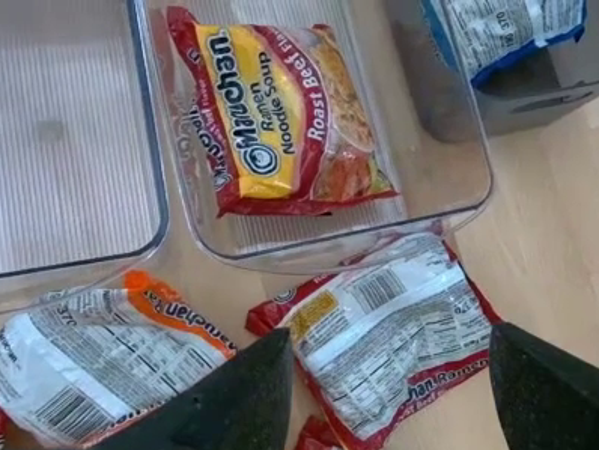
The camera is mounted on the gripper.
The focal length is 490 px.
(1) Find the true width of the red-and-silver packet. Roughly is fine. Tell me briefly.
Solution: Roughly 0.12 m.
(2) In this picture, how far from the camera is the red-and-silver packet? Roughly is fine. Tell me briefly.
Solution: Roughly 0.30 m from the viewpoint.
